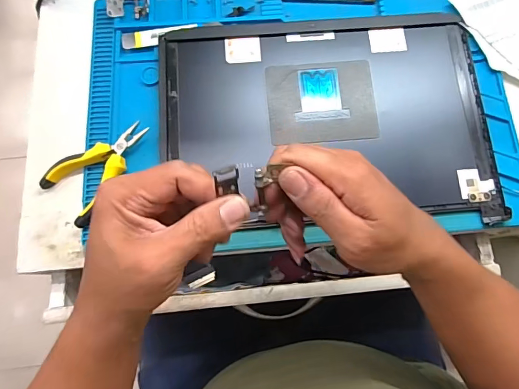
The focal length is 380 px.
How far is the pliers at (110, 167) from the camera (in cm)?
39.6
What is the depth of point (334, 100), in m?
0.42
